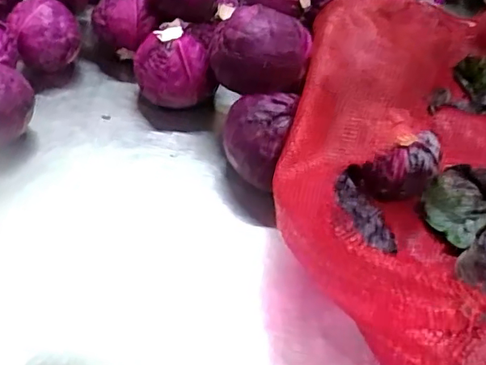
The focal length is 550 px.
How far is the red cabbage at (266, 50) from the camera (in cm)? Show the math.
Endpoints: (209, 49), (311, 49)
True size ≈ 14.7 cm
Size in pixels = 311 − 209 = 102 px
Depth = focal length × true size / size in pixels = 550 × 14.7 / 102 = 79.3 cm
